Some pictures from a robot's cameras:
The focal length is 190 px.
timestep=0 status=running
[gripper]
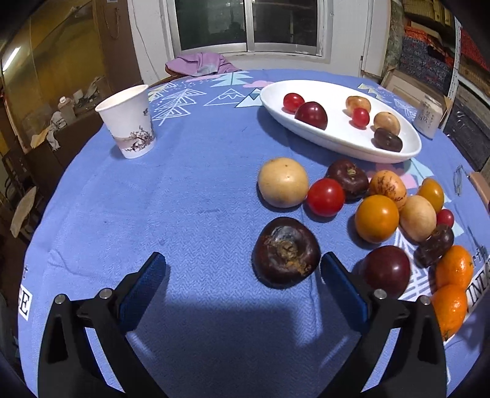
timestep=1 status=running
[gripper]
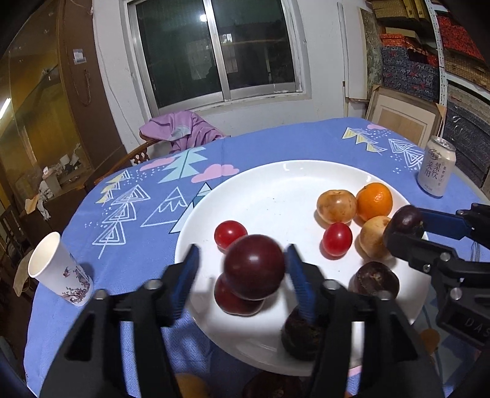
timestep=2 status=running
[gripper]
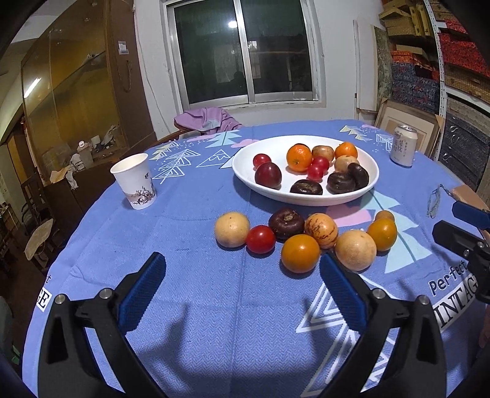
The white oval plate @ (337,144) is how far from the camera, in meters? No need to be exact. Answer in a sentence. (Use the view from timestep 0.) It's about 0.16 m away.
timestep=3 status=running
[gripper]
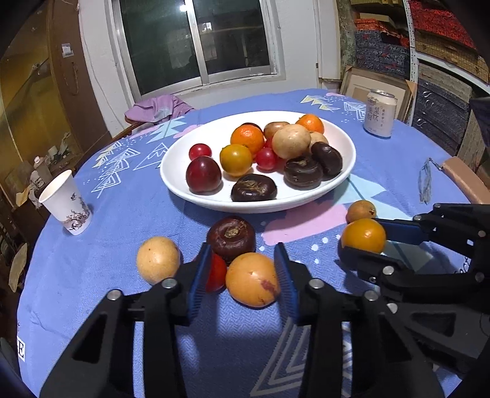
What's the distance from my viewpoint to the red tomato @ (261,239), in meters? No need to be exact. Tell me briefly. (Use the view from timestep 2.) Depth: 0.19 m.
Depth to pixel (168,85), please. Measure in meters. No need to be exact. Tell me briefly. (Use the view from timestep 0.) 0.43 m.
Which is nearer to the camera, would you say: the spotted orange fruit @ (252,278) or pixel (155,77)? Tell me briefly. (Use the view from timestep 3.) The spotted orange fruit @ (252,278), by the look of it.
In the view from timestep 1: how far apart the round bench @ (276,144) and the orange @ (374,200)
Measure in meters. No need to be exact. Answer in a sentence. That's roughly 0.27 m.
